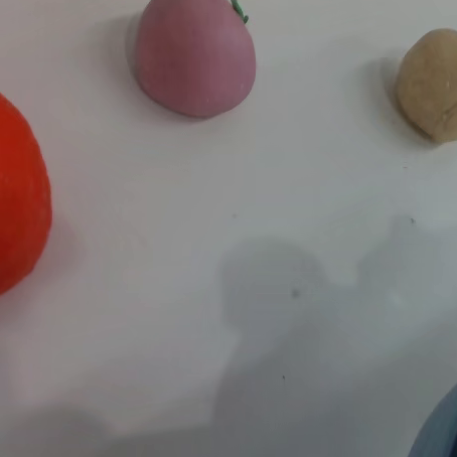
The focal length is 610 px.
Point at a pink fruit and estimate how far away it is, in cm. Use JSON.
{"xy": [193, 48], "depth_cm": 27.7}
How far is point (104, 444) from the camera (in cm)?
23.6
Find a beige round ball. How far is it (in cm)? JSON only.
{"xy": [447, 84], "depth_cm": 35.0}
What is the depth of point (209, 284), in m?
0.28
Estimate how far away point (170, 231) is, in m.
0.28
